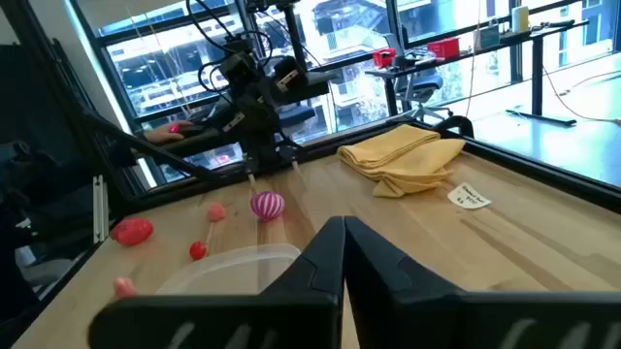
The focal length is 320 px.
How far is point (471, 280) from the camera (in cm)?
31.0
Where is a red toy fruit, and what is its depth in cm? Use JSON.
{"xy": [132, 231], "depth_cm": 55.5}
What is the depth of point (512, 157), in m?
0.49
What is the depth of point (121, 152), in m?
0.71
